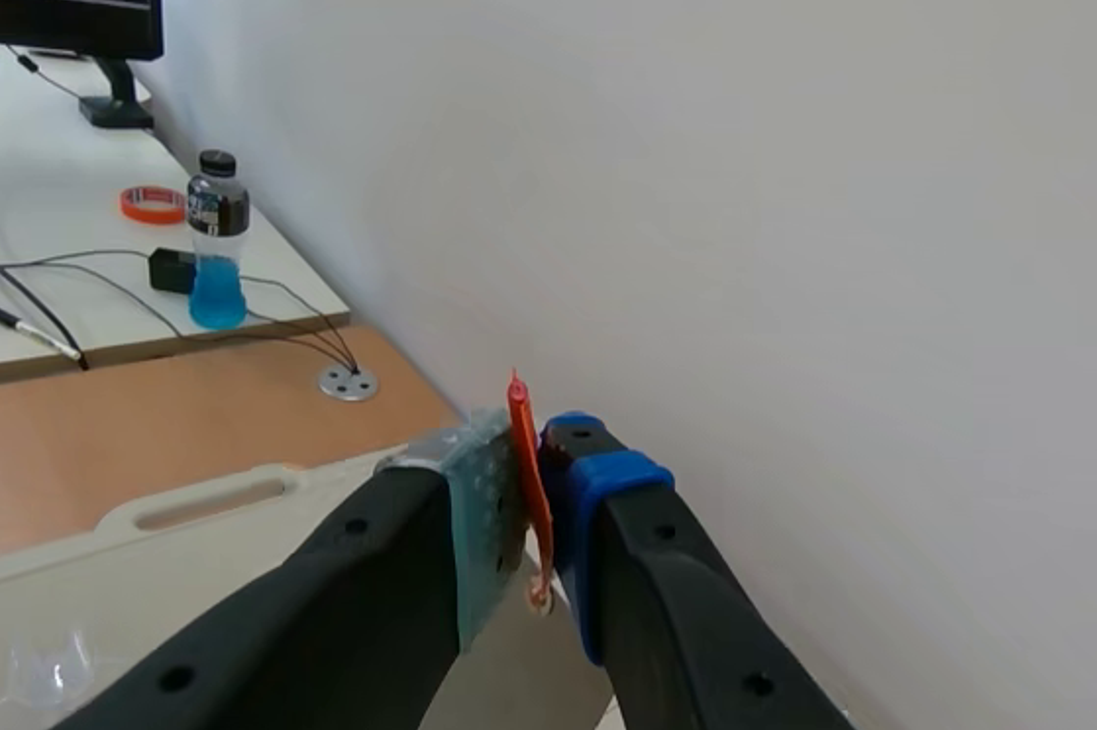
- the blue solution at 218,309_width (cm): 5.9
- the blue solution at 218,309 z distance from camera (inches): 39.1
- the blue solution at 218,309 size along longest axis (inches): 3.7
